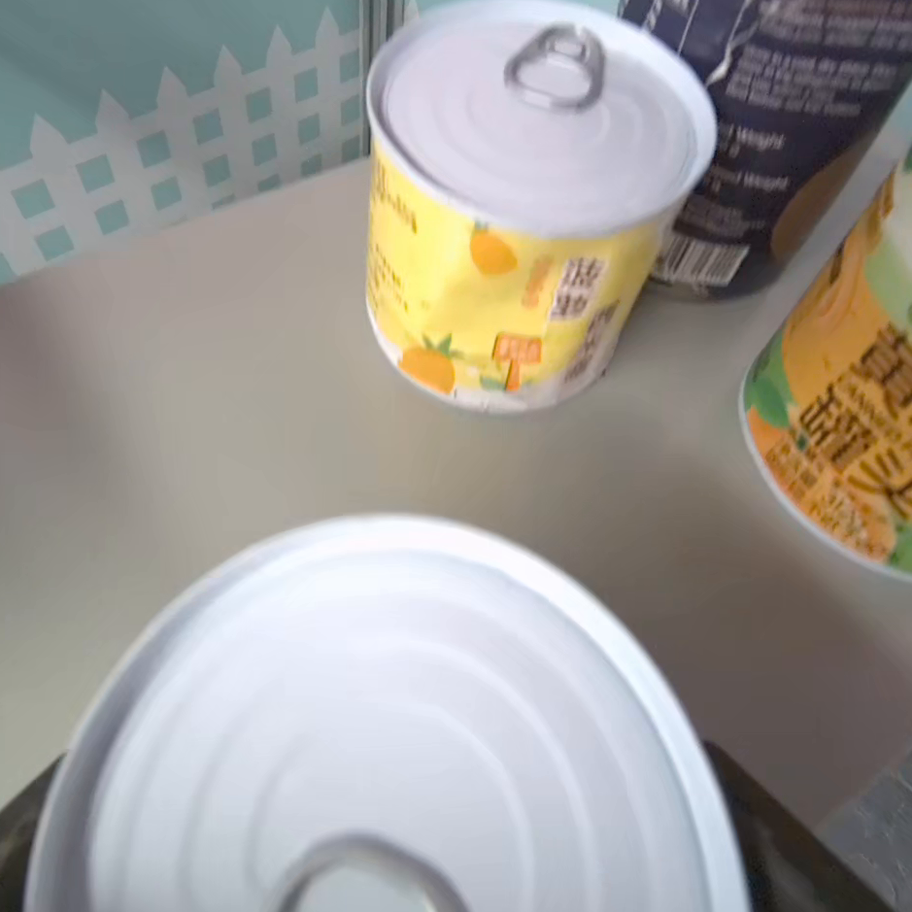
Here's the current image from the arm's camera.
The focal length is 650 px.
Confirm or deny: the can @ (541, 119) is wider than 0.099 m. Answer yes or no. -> No.
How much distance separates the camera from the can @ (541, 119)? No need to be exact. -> That's 0.14 m.
